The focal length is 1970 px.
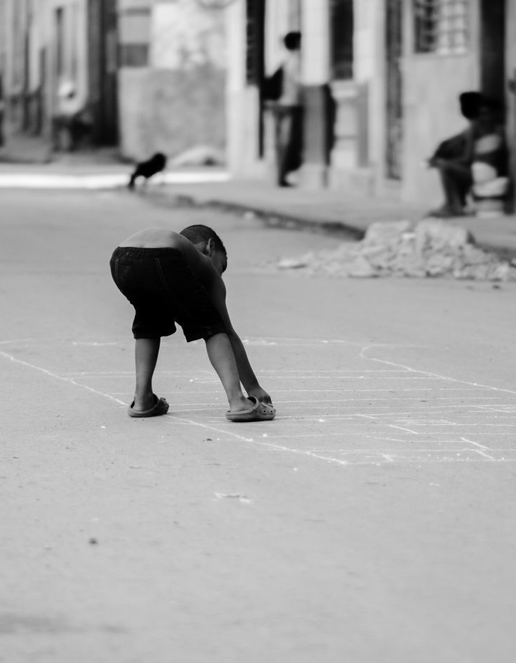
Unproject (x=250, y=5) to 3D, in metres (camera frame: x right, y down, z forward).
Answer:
(-0.13, -5.38, 32.60)

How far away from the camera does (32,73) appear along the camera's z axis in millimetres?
52049

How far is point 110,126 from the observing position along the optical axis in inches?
1661

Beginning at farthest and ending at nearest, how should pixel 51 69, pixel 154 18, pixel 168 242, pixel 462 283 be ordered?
pixel 51 69
pixel 154 18
pixel 462 283
pixel 168 242

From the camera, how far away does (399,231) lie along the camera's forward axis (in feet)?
49.4

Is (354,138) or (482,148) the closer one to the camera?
(482,148)

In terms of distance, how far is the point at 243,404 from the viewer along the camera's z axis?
761 cm

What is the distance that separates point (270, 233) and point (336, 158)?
25.9 ft

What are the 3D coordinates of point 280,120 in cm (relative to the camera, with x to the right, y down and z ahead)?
(33, -311, 2909)

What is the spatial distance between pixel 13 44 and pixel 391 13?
102 feet

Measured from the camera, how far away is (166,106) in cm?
3976

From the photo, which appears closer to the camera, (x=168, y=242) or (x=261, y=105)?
(x=168, y=242)

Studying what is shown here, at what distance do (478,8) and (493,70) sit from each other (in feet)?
2.34

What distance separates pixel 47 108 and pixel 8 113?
6.71m

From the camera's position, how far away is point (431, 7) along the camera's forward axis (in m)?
23.4

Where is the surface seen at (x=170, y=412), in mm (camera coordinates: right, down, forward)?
(-356, 329, 8005)

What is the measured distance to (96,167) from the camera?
38.5 meters

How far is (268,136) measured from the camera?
31.6 meters

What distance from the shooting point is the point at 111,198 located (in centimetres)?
2667

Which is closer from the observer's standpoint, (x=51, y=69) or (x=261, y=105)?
(x=261, y=105)

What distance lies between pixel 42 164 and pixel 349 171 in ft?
48.5

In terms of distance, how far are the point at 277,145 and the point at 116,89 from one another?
12732 millimetres

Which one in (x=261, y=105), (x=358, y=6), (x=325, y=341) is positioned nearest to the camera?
(x=325, y=341)
